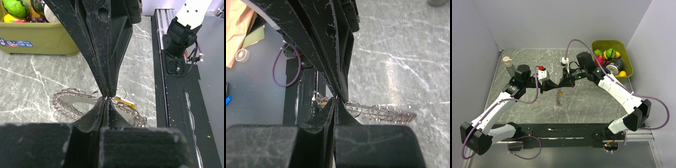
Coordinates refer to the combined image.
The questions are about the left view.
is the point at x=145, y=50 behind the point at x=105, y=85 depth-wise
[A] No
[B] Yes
B
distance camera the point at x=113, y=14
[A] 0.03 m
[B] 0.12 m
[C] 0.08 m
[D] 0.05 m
B
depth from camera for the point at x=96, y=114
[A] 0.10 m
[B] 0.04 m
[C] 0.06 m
A
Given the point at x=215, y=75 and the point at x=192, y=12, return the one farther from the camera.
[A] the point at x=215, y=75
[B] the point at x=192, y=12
A
